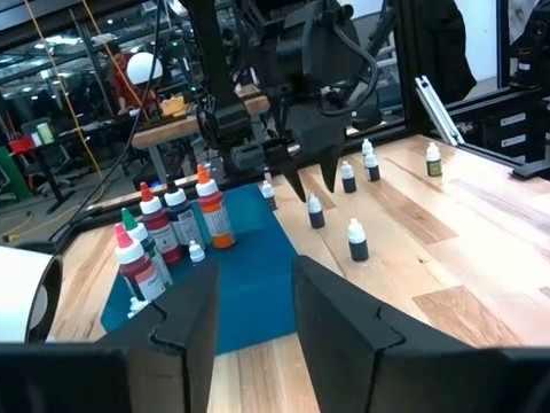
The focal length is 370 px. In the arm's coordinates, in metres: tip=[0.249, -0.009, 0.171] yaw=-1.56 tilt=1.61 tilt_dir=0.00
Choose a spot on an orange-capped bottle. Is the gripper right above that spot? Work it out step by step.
Orange-capped bottle: at (217, 219)
Where the gripper would land: below the image
Error right in the image ≈ -0.052 m
Error up in the image ≈ 0.373 m
Image right, in the arm's axes = (cos(yaw), sin(yaw)) = (cos(-1.56), sin(-1.56)) = (0.011, -1.000)
Image up, in the arm's axes = (-sin(yaw), cos(yaw)) = (1.000, 0.011)
Move = error right · image right + error up · image up = -0.052 · (0.011, -1.000) + 0.373 · (1.000, 0.011) = (0.372, 0.056) m
Target = tip + move = (0.249, -0.009) + (0.372, 0.056) = (0.621, 0.047) m
Distance to move = √(0.372² + 0.056²) = 0.376 m
Lined up (within 0.02 m)? 0.376 ≥ 0.02, so no
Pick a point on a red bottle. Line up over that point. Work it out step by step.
Red bottle: at (156, 219)
Where the gripper would land: below the image
Error right in the image ≈ -0.125 m
Error up in the image ≈ 0.356 m
Image right, in the arm's axes = (cos(yaw), sin(yaw)) = (cos(-1.56), sin(-1.56)) = (0.011, -1.000)
Image up, in the arm's axes = (-sin(yaw), cos(yaw)) = (1.000, 0.011)
Move = error right · image right + error up · image up = -0.125 · (0.011, -1.000) + 0.356 · (1.000, 0.011) = (0.355, 0.129) m
Target = tip + move = (0.249, -0.009) + (0.355, 0.129) = (0.604, 0.120) m
Distance to move = √(0.355² + 0.129²) = 0.378 m
Lined up already (within 0.02 m)? 0.378 ≥ 0.02, so no
